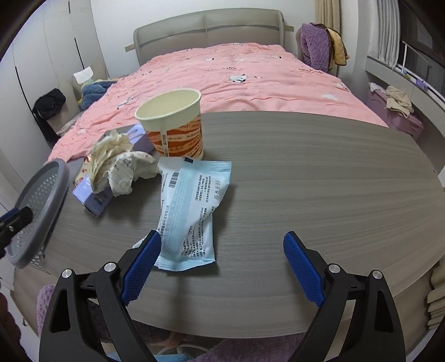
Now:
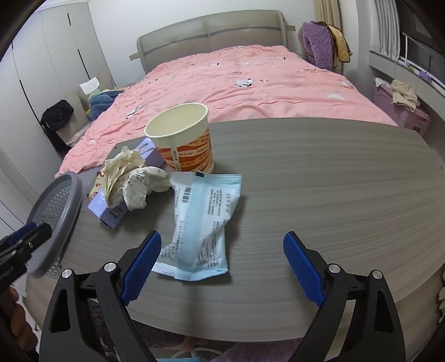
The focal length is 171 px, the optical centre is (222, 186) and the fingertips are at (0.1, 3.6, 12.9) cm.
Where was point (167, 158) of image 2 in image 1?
[156, 143]
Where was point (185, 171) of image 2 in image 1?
[173, 156]
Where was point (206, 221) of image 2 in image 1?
[193, 207]
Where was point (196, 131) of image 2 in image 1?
[187, 115]
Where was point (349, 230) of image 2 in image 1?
[342, 224]
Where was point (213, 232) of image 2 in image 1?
[200, 219]
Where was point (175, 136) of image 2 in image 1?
[165, 119]
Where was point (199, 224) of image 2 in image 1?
[186, 210]
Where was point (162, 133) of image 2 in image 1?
[152, 115]
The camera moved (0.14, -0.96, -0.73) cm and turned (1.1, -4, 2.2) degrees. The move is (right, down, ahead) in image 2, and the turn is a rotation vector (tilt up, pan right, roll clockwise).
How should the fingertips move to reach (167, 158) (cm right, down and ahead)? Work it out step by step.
In image 1: (156, 143)
Lens distortion: small
Corrected for the turn = (156, 143) rotated by (-1.1, 4, -2.2) degrees = (168, 150)
Disparity in y = 150 - 158 = -8 px, too small to triangulate
Depth: about 18.0 cm
Right of the camera: about -6.1 cm
Down from the camera: about -3.0 cm
Offset = (right, down, depth) - fingertips = (-6.1, -3.0, 18.0) - (0.1, 3.6, 12.9) = (-6.2, -6.6, 5.1) cm
Would the fingertips close on that exact spot? no
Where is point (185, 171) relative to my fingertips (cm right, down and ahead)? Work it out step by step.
In image 1: (173, 156)
Lens distortion: small
Corrected for the turn = (173, 156) rotated by (-1.1, 4, -2.2) degrees = (185, 162)
Disparity in y = 162 - 171 = -9 px, too small to triangulate
Depth: about 19.2 cm
Right of the camera: about -4.3 cm
Down from the camera: about -1.8 cm
Offset = (right, down, depth) - fingertips = (-4.3, -1.8, 19.2) - (0.1, 3.6, 12.9) = (-4.4, -5.4, 6.3) cm
Would the fingertips close on that exact spot? no
